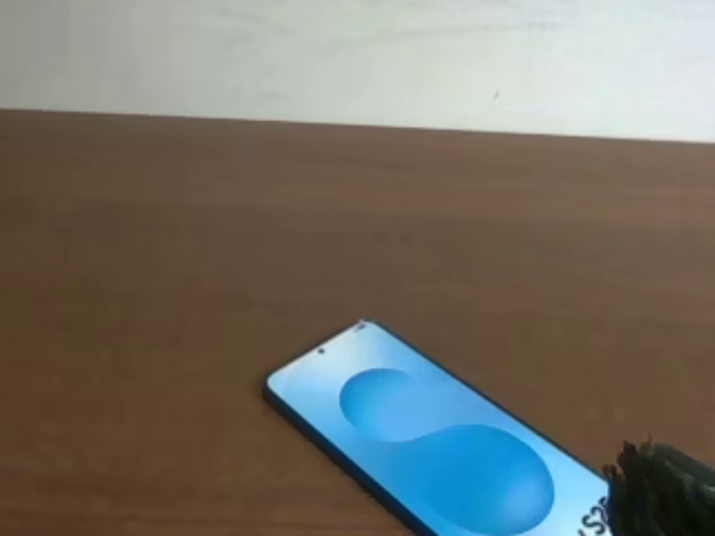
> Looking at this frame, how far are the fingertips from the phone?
0.226 m
